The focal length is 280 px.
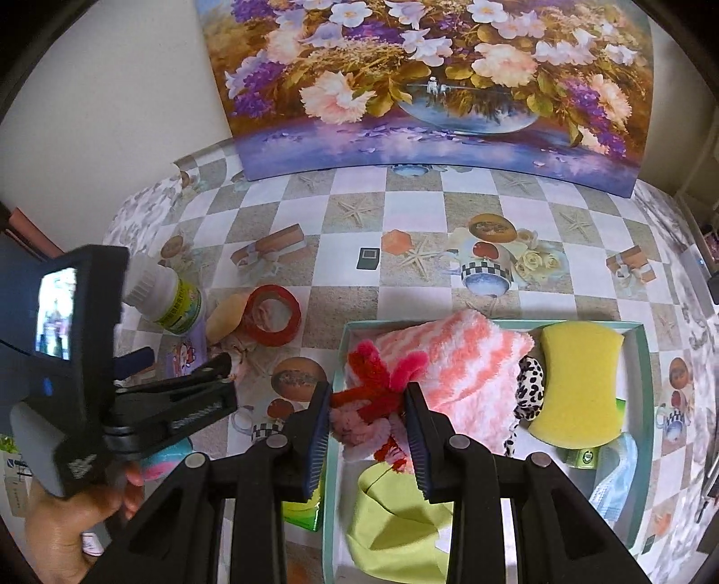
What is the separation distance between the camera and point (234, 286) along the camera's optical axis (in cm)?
28.7

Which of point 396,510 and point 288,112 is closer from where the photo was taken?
point 396,510

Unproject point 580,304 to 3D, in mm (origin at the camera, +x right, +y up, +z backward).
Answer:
(218, 12, -216)

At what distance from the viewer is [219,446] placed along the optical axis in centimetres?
22.4

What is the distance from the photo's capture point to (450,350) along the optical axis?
0.475 ft

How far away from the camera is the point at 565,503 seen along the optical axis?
4.6 cm

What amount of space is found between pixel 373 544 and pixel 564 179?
0.461 meters

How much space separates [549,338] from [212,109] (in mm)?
578

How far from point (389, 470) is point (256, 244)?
0.911 ft

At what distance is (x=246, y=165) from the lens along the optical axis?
1.092ft

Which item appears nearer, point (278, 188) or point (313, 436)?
point (313, 436)

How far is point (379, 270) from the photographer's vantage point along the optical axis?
263 mm

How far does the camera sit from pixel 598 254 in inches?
9.00

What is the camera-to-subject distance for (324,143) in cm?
30.1

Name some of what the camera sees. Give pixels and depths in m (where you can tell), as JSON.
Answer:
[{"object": "towel", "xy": [454, 359], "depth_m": 0.143}, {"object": "green box", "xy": [644, 381]}]

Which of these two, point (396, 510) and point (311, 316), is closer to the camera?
point (396, 510)

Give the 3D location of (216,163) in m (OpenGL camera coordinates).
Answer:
(-0.255, 0.265, -0.374)

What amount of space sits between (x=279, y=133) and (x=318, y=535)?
0.450m
